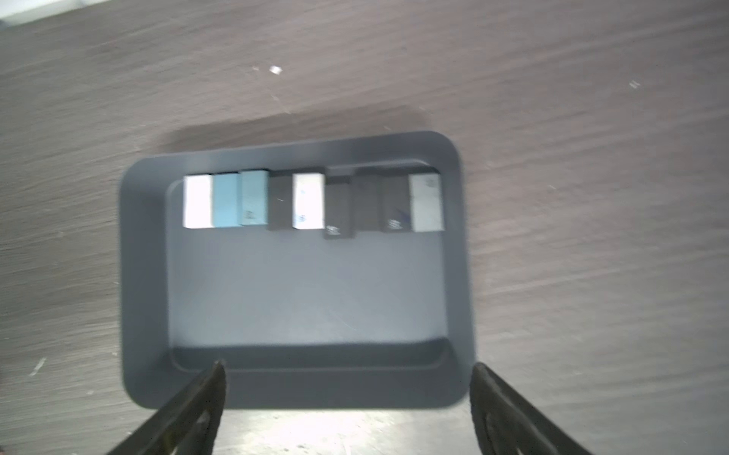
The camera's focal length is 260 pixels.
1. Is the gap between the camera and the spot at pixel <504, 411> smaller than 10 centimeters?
Yes
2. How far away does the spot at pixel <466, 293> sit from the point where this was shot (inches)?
About 7.6 inches
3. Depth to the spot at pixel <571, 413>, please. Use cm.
About 20.5 centimeters
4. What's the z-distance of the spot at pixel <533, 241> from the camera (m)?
About 0.214 meters
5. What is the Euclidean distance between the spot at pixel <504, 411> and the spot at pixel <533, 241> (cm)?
About 18.5 centimeters
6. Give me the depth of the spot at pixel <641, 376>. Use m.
About 0.201 meters
